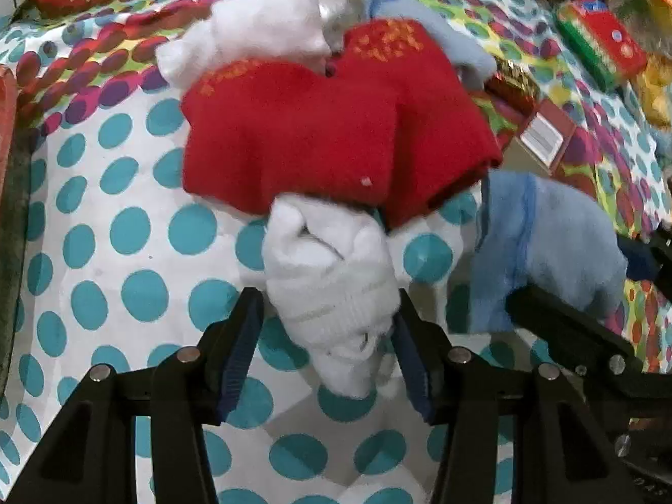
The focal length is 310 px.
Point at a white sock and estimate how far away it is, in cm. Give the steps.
Position in the image: (333, 292)
Edges: (267, 281), (394, 313)
Span in pixels = sqrt((394 - 267)**2 + (313 - 281)**2) = 131 px
True span ~ 4.3 cm
Distance from the camera = focal length * true span / span in pixels = 310 * 4.3 / 131 = 10.2 cm
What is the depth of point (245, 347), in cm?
9.4
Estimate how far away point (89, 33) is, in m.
0.172
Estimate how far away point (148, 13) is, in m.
0.179
